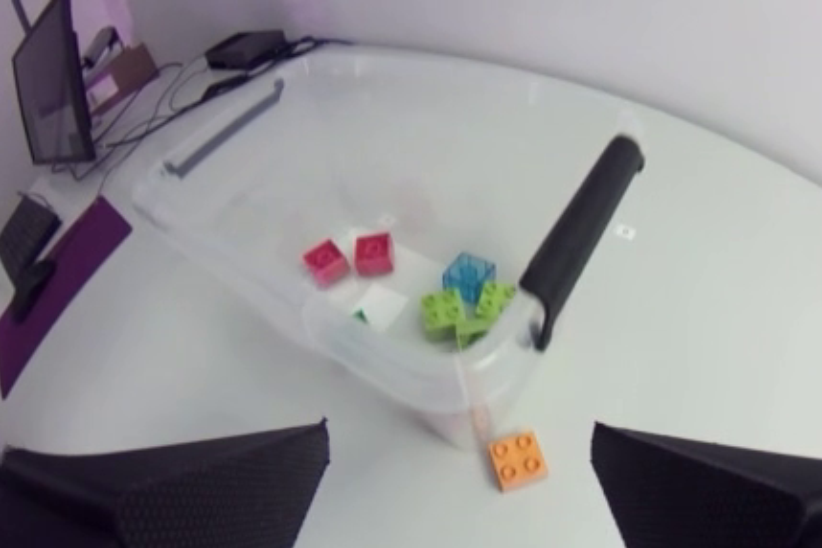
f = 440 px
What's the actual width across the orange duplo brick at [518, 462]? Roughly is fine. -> 3cm
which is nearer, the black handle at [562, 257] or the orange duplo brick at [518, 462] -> the black handle
